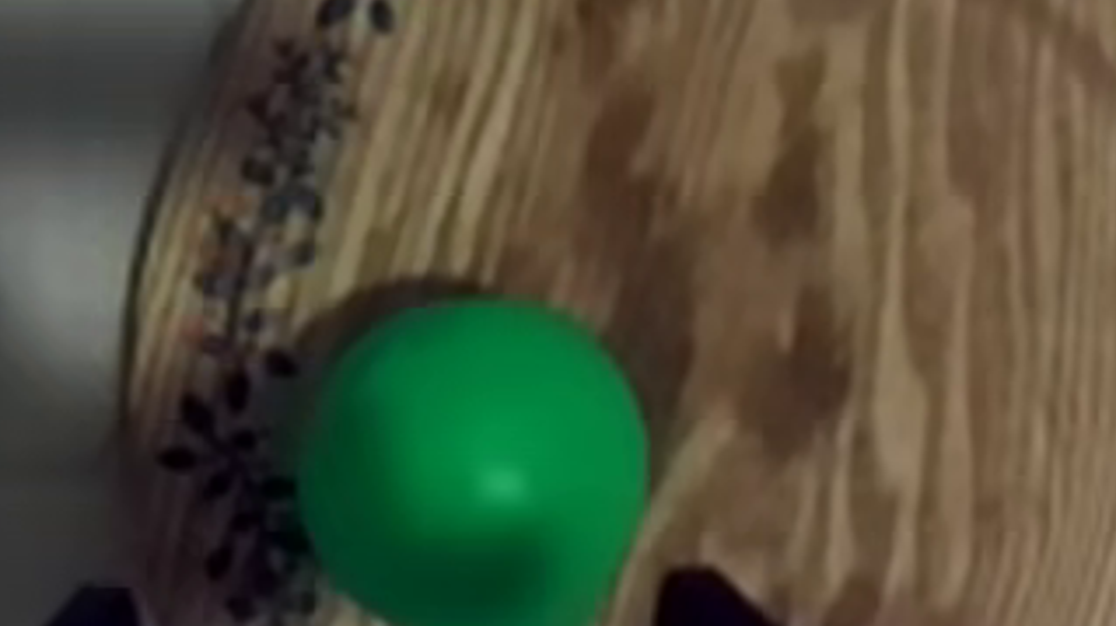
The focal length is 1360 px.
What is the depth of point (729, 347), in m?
0.300
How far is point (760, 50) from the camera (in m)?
0.305
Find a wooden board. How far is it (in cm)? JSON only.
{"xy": [942, 225], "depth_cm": 30.4}
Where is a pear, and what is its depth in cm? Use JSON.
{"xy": [474, 459], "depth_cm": 25.6}
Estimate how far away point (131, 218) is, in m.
0.299
